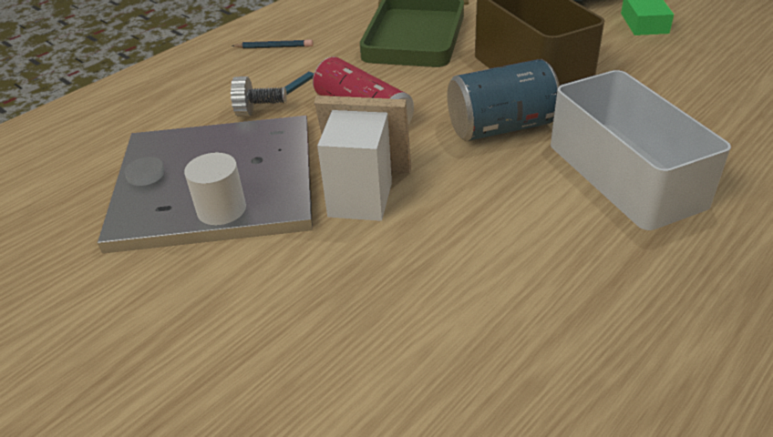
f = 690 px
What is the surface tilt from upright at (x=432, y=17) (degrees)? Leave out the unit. 90
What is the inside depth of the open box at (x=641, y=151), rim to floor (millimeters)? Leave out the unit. 69
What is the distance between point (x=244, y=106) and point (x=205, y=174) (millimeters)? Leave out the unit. 196
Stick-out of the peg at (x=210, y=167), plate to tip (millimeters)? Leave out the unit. 52
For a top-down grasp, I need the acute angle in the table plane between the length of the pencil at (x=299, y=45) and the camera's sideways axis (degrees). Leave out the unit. 1
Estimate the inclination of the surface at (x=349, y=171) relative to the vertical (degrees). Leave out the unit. 0
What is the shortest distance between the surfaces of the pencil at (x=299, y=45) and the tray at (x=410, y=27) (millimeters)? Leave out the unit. 76
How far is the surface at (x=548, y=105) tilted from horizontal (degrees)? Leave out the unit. 81
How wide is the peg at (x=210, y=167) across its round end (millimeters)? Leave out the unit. 49
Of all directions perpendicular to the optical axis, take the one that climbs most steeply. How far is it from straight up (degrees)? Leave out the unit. 41
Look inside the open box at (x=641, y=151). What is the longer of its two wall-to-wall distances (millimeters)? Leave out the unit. 164
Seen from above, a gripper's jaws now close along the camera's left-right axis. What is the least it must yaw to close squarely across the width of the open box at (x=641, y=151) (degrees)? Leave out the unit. 21
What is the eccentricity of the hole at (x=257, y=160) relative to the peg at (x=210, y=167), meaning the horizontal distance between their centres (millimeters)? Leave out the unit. 85
